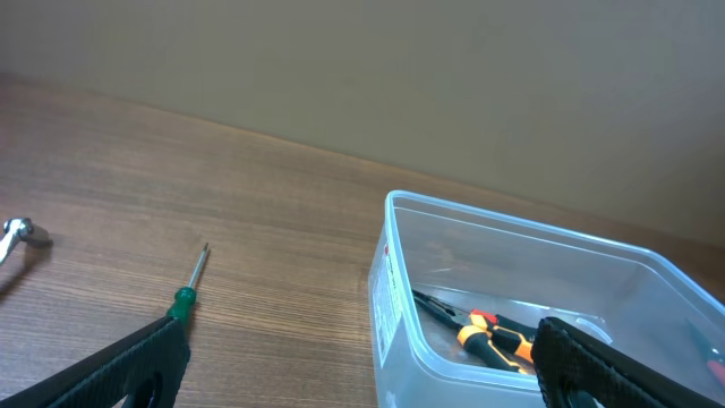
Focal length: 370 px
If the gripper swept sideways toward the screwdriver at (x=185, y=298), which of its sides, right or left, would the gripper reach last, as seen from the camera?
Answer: left
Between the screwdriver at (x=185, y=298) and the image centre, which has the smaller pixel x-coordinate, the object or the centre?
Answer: the object
